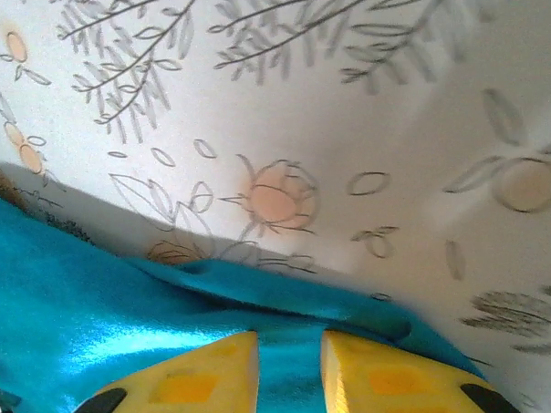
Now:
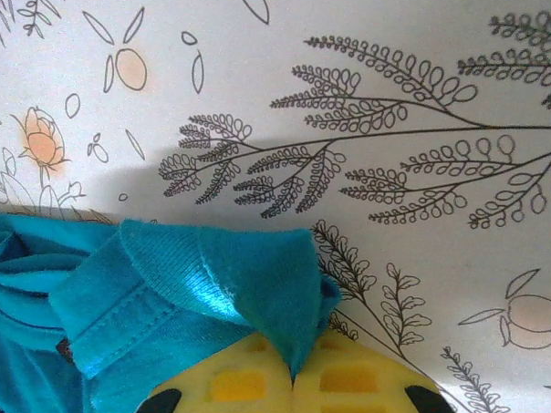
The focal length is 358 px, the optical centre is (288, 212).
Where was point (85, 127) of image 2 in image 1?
[371, 212]
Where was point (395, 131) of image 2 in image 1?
out of view
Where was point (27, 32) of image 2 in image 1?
[344, 79]
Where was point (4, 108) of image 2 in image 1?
[230, 146]
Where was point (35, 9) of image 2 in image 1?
[383, 58]
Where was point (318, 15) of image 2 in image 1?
out of view
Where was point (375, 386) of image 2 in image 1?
on the gripper
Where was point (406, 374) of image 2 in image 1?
on the gripper
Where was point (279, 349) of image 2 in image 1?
on the gripper
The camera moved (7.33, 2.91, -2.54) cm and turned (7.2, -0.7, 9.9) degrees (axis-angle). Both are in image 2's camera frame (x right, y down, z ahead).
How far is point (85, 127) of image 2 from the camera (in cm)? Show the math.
In image 1: (371, 212)
Lens distortion: small
With the camera's turn undone = (371, 212) rotated by (-7.2, 0.7, -9.9) degrees = (379, 242)
Parallax in x = 379 − 85 = 294 px
Pixels from centre = 379 − 288 = 91 px
Depth = (focal length × move right − pixels from centre × move ahead) ÷ parallax = (358 × 7.33 − 91 × (-2.54)) ÷ 294 = (2624.14 − (-231.14)) ÷ 294 = 2855.28 ÷ 294 = 9.7 cm
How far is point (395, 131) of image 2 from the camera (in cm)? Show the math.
In image 1: out of view, so can't triangulate
Depth ≈ 6.3 cm
